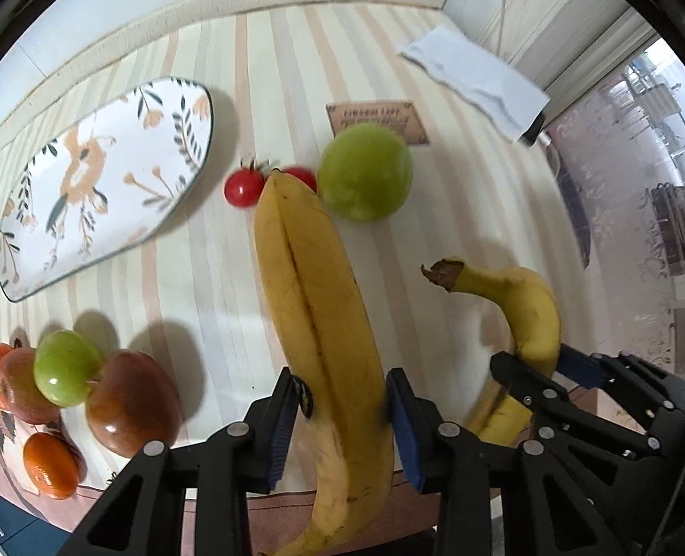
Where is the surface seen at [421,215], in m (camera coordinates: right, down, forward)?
(0.055, -0.044, 0.193)

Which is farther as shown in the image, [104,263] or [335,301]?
[104,263]

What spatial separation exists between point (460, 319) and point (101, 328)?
26.3cm

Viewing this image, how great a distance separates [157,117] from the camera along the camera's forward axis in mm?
178

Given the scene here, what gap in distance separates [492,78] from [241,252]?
0.918 feet

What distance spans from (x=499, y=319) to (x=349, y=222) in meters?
0.13

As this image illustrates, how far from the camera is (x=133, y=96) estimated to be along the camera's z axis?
164 mm

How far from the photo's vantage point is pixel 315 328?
89 millimetres

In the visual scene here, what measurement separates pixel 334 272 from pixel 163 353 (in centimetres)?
14.2

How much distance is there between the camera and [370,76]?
0.21m

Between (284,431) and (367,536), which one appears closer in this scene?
(284,431)

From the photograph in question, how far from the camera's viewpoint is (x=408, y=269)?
18.6 cm

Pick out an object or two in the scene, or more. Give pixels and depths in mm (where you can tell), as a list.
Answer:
- curved banana (527, 309): 129 mm
- floral plate (104, 182)
- big green apple (365, 171): 147 mm

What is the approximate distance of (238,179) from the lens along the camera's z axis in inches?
6.45

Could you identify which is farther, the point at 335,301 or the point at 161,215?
the point at 161,215

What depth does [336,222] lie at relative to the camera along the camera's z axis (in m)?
0.19

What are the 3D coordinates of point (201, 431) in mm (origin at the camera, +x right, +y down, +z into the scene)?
(-94, 100, 154)

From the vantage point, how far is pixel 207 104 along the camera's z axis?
16.2 centimetres
